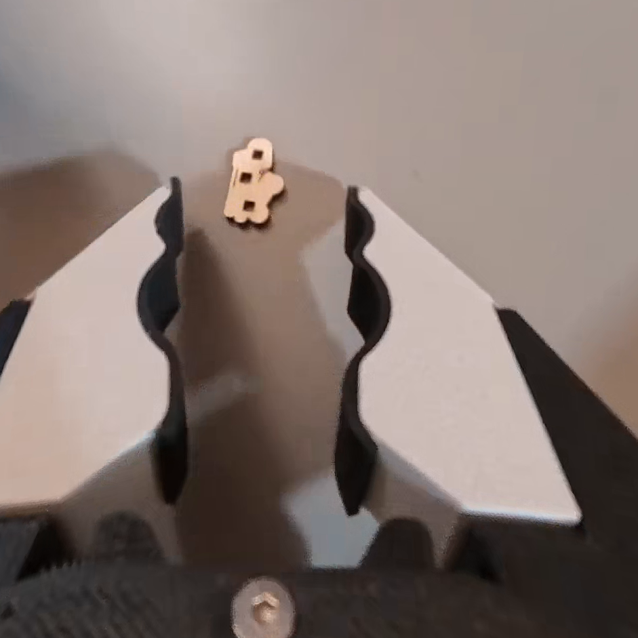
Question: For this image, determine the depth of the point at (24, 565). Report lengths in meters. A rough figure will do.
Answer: I'd estimate 0.06 meters.

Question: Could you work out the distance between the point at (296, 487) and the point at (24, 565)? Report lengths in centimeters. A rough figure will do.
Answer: ~9 centimeters

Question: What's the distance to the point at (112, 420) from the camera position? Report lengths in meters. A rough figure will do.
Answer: Around 0.07 meters.

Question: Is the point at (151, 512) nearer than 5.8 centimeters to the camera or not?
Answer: No.

